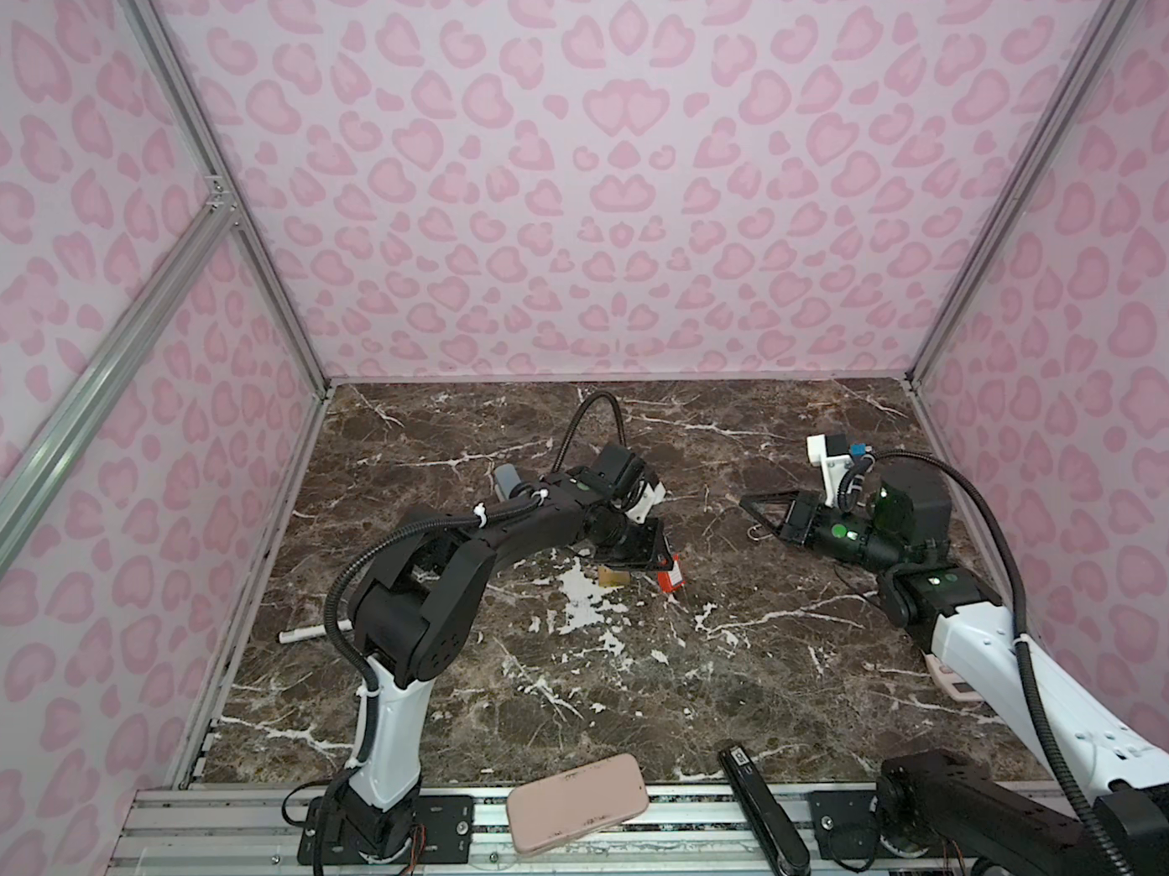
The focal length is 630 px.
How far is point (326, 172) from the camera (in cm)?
94.5
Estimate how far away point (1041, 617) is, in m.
0.956
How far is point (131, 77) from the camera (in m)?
0.775
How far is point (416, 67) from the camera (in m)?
0.846
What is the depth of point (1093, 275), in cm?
85.1
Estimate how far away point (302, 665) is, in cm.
87.9
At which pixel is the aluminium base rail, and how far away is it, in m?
(206, 843), 0.752 m
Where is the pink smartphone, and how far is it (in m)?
(561, 808), 0.749 m
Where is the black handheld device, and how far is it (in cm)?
(785, 845), 69.3 cm
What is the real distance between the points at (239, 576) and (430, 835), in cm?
52.3
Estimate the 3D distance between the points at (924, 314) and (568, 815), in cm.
101.6
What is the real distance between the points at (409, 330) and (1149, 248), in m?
1.099
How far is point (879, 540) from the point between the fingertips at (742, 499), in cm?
16.9
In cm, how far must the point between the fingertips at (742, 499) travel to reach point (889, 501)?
19.0
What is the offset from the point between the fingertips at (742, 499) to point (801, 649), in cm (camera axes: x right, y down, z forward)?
10.9, 22.3, 10.5
